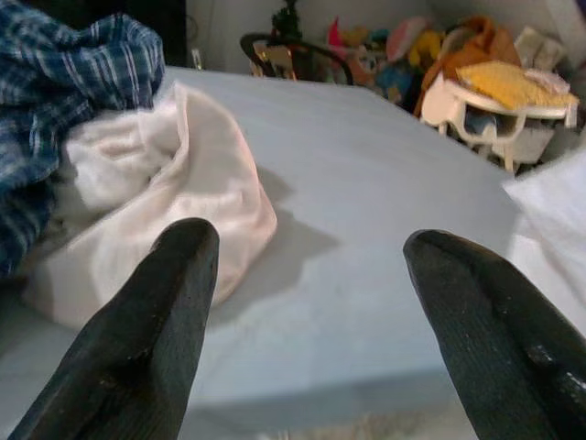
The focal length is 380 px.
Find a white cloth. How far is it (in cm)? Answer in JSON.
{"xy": [141, 170], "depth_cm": 26.0}
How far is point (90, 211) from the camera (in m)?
0.247
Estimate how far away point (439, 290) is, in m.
0.089
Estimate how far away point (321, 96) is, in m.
0.892
